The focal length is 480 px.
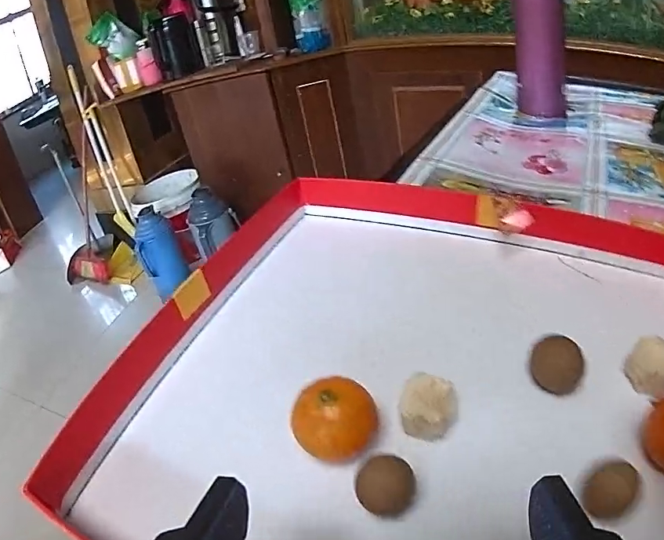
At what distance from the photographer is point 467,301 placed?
0.799 ft

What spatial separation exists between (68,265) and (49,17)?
118.9cm

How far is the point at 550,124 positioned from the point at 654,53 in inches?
35.76

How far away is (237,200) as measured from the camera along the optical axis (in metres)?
1.728

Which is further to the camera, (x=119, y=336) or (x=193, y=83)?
(x=119, y=336)

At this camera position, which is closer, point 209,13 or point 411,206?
point 411,206

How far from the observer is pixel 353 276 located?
0.275 meters

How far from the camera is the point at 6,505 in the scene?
1081mm

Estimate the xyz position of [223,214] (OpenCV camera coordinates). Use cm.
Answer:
(-36.5, -19.3, 160.2)

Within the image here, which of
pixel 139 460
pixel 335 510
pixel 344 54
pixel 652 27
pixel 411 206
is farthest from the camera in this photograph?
pixel 344 54

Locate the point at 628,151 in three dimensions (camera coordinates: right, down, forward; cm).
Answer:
(28.8, -13.3, 40.9)

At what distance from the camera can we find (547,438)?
0.547 ft

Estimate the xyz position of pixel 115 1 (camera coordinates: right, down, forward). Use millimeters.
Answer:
(-915, -1154, 1648)

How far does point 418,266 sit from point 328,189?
9.1 cm

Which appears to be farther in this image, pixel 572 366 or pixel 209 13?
pixel 209 13

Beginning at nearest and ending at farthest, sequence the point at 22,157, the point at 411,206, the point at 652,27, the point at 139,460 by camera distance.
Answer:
the point at 139,460
the point at 411,206
the point at 652,27
the point at 22,157

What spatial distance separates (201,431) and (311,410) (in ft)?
0.210

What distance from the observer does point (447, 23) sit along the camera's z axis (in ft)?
4.137

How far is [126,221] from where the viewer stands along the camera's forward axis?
1986mm

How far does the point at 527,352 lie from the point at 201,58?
167.7 centimetres

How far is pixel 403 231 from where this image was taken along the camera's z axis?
308mm

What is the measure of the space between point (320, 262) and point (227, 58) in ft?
5.130

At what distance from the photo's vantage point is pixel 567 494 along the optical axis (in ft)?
0.289
